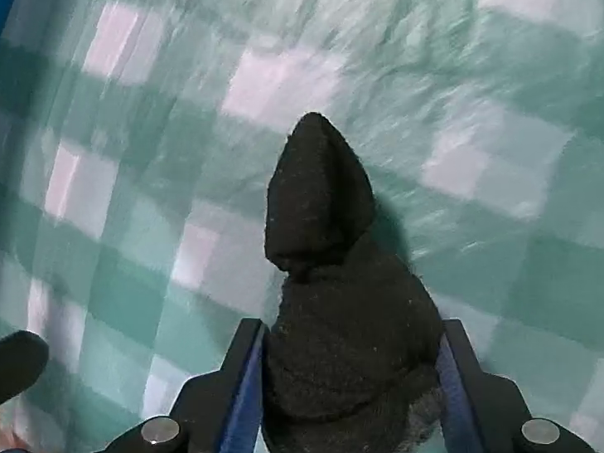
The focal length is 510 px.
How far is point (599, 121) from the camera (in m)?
0.14
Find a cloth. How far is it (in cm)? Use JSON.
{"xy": [354, 397], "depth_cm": 9.9}
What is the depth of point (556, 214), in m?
0.14
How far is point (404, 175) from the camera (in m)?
0.15
